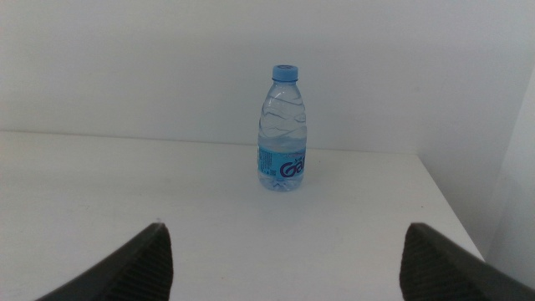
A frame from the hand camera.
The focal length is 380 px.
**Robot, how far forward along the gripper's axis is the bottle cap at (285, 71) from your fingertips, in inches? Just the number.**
14.7

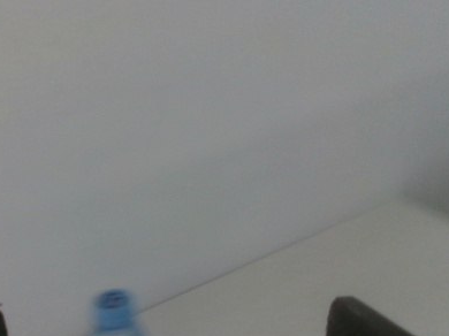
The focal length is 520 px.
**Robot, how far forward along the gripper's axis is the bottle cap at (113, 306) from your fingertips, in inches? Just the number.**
9.0

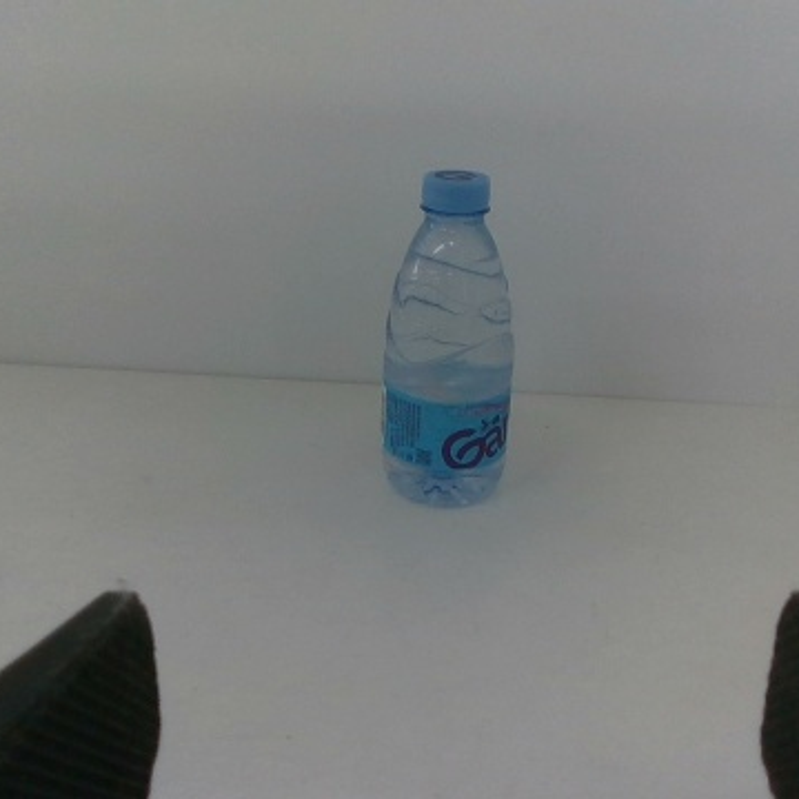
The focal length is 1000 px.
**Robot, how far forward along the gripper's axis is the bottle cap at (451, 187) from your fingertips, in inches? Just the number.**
14.7

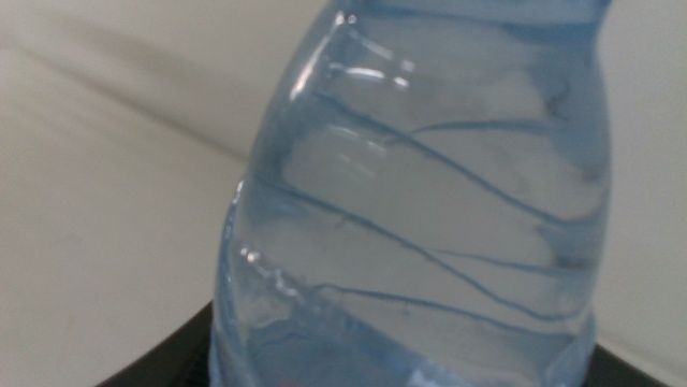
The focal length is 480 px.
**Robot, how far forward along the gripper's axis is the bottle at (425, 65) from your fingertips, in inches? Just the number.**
6.1

